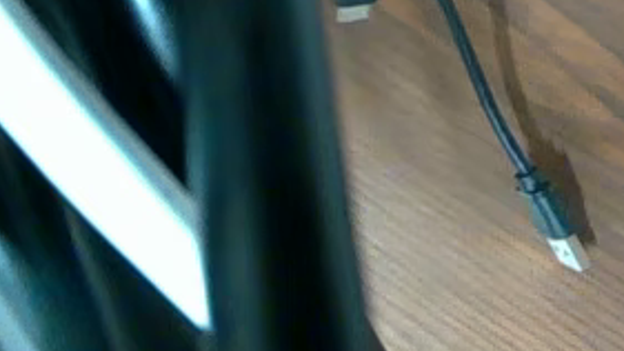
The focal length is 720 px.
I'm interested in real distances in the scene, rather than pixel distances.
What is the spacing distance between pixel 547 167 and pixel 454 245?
0.134ft

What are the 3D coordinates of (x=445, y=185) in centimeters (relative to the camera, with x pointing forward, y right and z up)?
(25.5, 4.5, -0.3)

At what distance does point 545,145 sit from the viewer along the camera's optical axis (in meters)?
0.253

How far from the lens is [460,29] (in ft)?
0.839

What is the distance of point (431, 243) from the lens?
0.835 feet

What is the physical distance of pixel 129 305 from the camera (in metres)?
0.070

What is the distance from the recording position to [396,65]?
0.843ft

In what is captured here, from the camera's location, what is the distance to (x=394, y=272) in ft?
0.836

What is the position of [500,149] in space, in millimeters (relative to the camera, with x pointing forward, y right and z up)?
(254, 63, 9)

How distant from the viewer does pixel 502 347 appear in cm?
25.2

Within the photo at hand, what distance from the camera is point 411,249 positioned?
0.836 feet

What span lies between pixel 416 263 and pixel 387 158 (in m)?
0.036

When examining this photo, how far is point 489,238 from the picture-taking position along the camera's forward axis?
253 mm

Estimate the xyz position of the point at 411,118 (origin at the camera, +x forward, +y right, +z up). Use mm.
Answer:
(256, 34, 20)
